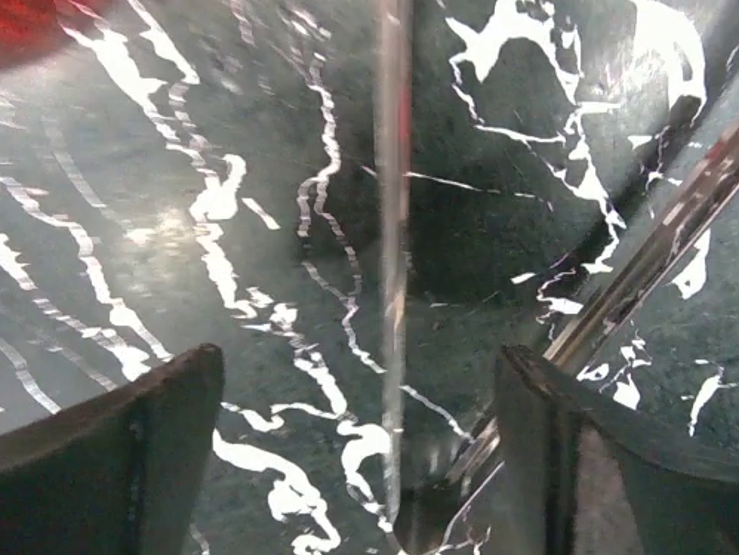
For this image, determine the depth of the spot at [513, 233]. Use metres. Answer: Maybe 0.154 metres.
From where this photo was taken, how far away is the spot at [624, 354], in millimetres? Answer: The spot at [624, 354] sits about 170 millimetres away.
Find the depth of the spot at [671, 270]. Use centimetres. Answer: It's roughly 15.3 centimetres from the lens.
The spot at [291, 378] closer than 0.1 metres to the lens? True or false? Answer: False.
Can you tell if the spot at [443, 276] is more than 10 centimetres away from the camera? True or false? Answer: True.
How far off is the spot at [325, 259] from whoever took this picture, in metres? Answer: Around 0.166 metres.
